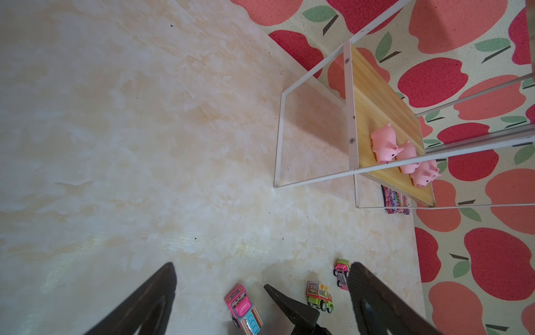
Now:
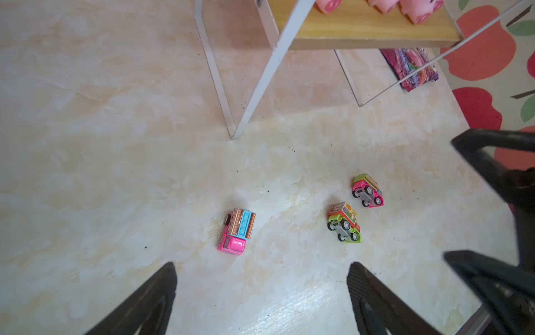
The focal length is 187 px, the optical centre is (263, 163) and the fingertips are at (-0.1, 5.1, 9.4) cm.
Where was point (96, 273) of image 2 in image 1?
[158, 240]
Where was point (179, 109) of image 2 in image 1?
[251, 149]
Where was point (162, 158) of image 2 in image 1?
[229, 178]
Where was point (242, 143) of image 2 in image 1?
[279, 194]
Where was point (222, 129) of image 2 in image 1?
[270, 177]
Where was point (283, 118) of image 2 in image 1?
[309, 189]
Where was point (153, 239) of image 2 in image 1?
[202, 234]
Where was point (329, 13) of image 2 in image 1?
[378, 162]
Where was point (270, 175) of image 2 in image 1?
[288, 227]
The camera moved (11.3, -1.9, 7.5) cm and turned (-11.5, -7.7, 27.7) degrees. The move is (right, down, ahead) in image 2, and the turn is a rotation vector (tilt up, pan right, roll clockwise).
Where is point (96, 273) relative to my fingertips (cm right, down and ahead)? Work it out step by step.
In image 1: (158, 240)
Lens distortion: small
With the camera's turn undone = (158, 240) rotated by (11.5, 7.7, -27.7) degrees = (227, 226)
Shift in x = 227 − 96 = 131 px
Pixels from centre = 227 − 263 = -36 px
Depth = (focal length × move right − pixels from centre × move ahead) / shift = (187 × 11.3 − (-36) × 7.5) / 131 = (2113.1 − (-270)) / 131 = 2383.1 / 131 = 18.2 cm
Right of the camera ≈ -16.2 cm
Down from the camera ≈ 10.0 cm
Offset = (right, down, depth) − fingertips = (-16.2, 10.0, 18.2) − (-0.1, 5.1, 9.4) = (-16.1, 4.9, 8.8) cm
Between the fingers? no
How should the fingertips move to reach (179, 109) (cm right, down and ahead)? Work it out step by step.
In image 1: (251, 149)
Lens distortion: small
With the camera's turn undone = (251, 149) rotated by (11.5, 7.7, -27.7) degrees = (261, 113)
Shift in x = 261 − 179 = 82 px
Pixels from centre = 261 − 263 = -2 px
Depth = (focal length × move right − pixels from centre × move ahead) / shift = (187 × 11.3 − (-2) × 7.5) / 82 = (2113.1 − (-15)) / 82 = 2128.1 / 82 = 26.0 cm
Right of the camera ≈ -11.6 cm
Down from the camera ≈ -6.9 cm
Offset = (right, down, depth) − fingertips = (-11.6, -6.9, 26.0) − (-0.1, 5.1, 9.4) = (-11.5, -12.0, 16.6) cm
Between the fingers? no
